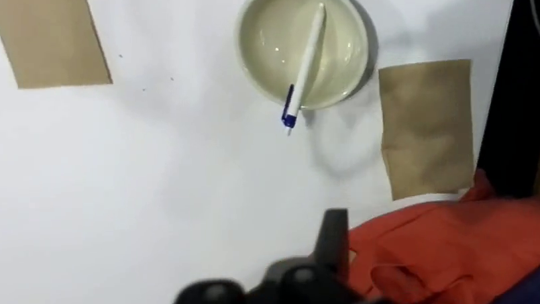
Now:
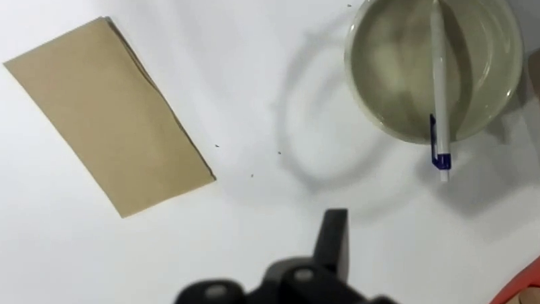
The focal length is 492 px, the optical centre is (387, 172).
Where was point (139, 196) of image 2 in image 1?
[41, 75]
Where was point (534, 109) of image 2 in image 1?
[376, 110]
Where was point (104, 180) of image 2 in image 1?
[13, 51]
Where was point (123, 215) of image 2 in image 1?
[20, 86]
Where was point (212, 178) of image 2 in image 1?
[109, 81]
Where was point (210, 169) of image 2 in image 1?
[109, 73]
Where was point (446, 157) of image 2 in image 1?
[292, 118]
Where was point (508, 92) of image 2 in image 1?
[350, 86]
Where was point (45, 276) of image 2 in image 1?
out of view
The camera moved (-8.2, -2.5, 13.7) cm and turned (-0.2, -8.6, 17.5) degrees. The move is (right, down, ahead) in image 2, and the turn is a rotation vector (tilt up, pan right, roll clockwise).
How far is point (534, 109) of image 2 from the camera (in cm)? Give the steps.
Match in image 1: (376, 110)
Lens distortion: small
Without the rotation = (376, 110) rotated by (0.2, 8.6, -17.5) degrees = (430, 103)
Disparity in x = 430 - 534 = -104 px
Pixels from centre = 430 - 387 = 43 px
Depth = (focal length * move right - pixels from centre * move ahead) / disparity = (492 * (-8.2) - 43 * 13.7) / (-104) = (-4034.4 - 589.1) / (-104) = -4623.5 / (-104) = 44.5 cm
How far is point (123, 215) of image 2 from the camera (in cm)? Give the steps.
Match in image 1: (20, 86)
Lens distortion: small
Without the rotation = (20, 86) rotated by (0.2, 8.6, -17.5) degrees = (115, 186)
Disparity in y = 186 - 215 = -29 px
Pixels from centre = 186 - 172 = 14 px
Depth = (focal length * move down - pixels from centre * move ahead) / disparity = (492 * (-2.5) - 14 * 13.7) / (-29) = (-1230 - 191.8) / (-29) = -1421.8 / (-29) = 49.0 cm
